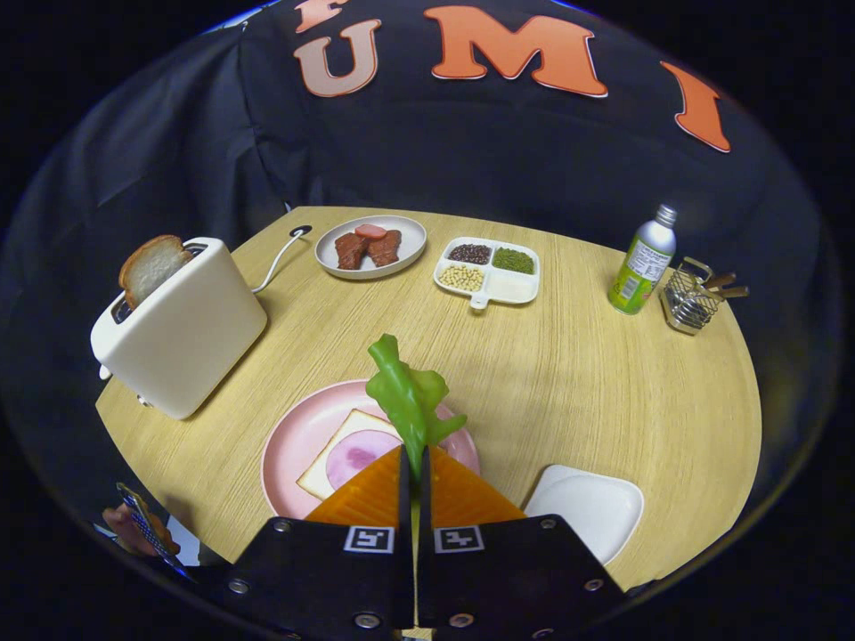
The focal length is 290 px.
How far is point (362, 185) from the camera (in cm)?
82.3
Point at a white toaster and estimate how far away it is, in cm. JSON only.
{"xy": [169, 345], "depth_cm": 23.8}
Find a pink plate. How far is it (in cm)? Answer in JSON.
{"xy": [307, 425], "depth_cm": 27.2}
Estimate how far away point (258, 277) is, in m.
0.510
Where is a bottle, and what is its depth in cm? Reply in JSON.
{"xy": [652, 246], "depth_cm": 26.9}
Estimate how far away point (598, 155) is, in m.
0.403
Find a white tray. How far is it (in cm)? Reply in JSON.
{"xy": [509, 286], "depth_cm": 41.2}
